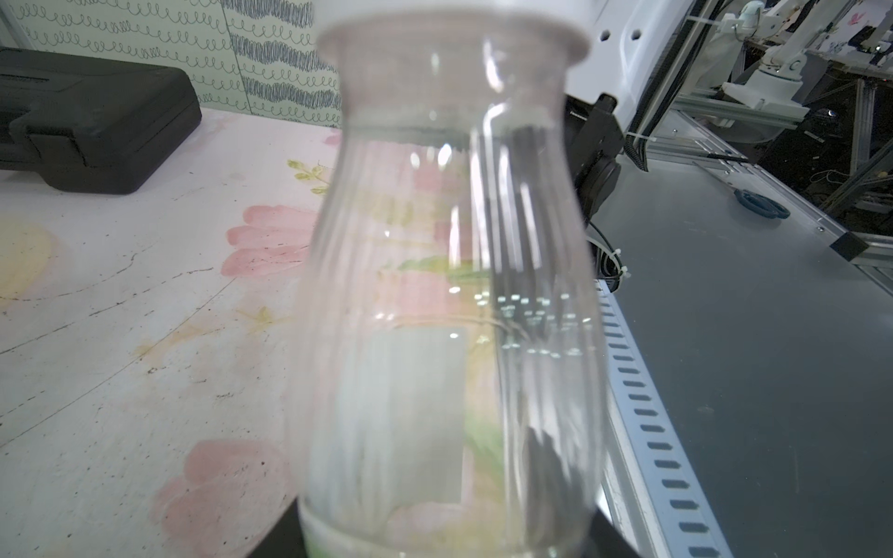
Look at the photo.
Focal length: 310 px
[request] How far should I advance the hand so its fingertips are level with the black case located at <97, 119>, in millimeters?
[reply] 259 millimeters from the fingertips.
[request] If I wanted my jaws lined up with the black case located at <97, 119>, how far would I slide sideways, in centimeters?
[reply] 32.2 centimeters left or so.
